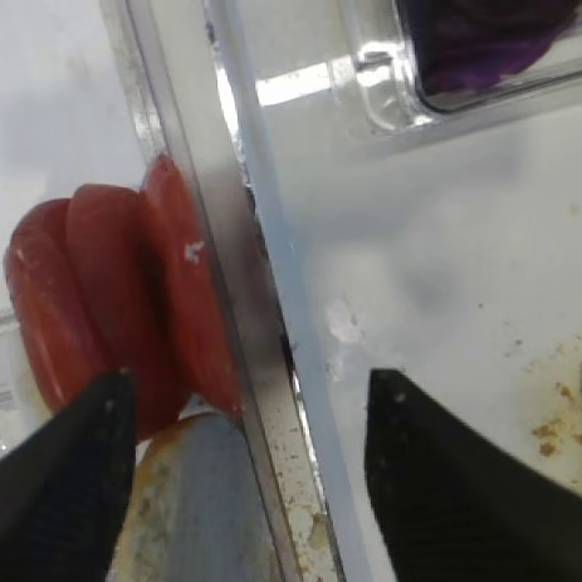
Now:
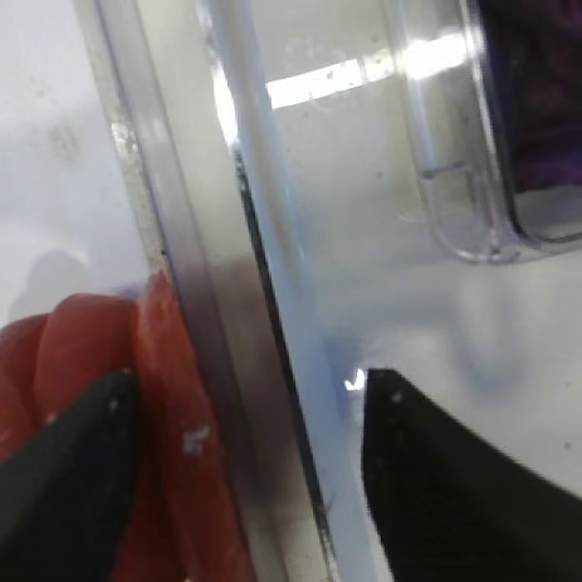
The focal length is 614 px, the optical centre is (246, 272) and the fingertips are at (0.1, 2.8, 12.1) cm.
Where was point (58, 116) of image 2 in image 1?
[73, 46]
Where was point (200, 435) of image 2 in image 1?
[197, 247]
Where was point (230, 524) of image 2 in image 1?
[222, 338]
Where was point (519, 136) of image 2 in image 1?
[432, 53]
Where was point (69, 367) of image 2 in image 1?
[92, 226]
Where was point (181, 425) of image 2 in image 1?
[183, 239]
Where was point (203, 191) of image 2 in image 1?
[192, 110]
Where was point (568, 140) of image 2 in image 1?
[469, 54]
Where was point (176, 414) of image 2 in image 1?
[181, 235]
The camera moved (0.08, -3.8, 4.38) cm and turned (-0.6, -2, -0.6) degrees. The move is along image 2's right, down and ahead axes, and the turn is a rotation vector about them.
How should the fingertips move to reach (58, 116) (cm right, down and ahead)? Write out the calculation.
Match in image 1: (73, 46)
Lens distortion: small
Without the rotation = (73, 46) rotated by (0.6, 2, 0.6) degrees = (98, 39)
Shift in y = 39 - 116 = -77 px
Pixels from centre = 39 - 272 = -233 px
Depth = (focal length * move down - pixels from centre * move ahead) / shift = (614 * (-3.8) - (-233) * 4.38) / (-77) = (-2333.2 - (-1020.54)) / (-77) = -1312.66 / (-77) = 17.0 cm
Right of the camera = (x - centre x) * depth / focal length = (58 - 246) * 17.0 / 614 = -5.2 cm
Down from the camera = (y - centre y) * depth / focal length = (116 - 272) * 17.0 / 614 = -4.3 cm
Offset = (right, down, depth) - fingertips = (-5.2, -4.3, 17.0) - (0.1, 2.8, 12.1) = (-5.3, -7.1, 4.9) cm
Between the fingers? no
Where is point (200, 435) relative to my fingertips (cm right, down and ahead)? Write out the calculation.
Match in image 1: (197, 247)
Lens distortion: small
Without the rotation = (197, 247) rotated by (0.6, 2, 0.6) degrees = (219, 240)
Shift in y = 240 - 435 = -195 px
Pixels from centre = 240 - 272 = -32 px
Depth = (focal length * move down - pixels from centre * move ahead) / shift = (614 * (-3.8) - (-32) * 4.38) / (-195) = (-2333.2 - (-140.16)) / (-195) = -2193.04 / (-195) = 11.2 cm
Right of the camera = (x - centre x) * depth / focal length = (200 - 246) * 11.2 / 614 = -0.8 cm
Down from the camera = (y - centre y) * depth / focal length = (435 - 272) * 11.2 / 614 = 3.0 cm
Offset = (right, down, depth) - fingertips = (-0.8, 3.0, 11.2) - (0.1, 2.8, 12.1) = (-0.9, 0.2, -0.9) cm
Between the fingers? yes
